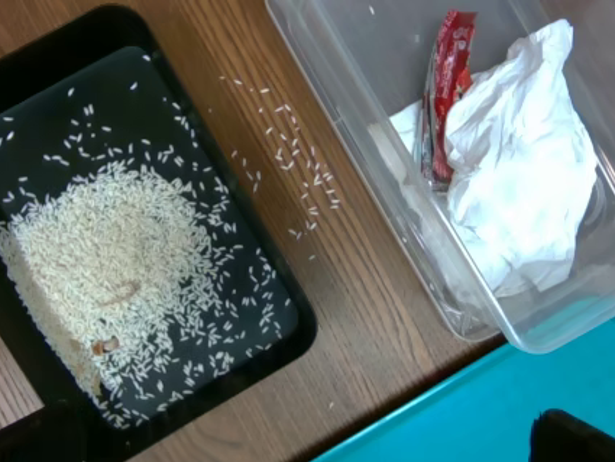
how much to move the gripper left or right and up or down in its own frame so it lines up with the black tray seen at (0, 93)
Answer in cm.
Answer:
22.0 cm to the left and 3.5 cm up
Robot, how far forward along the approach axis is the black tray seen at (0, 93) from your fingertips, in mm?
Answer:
278 mm
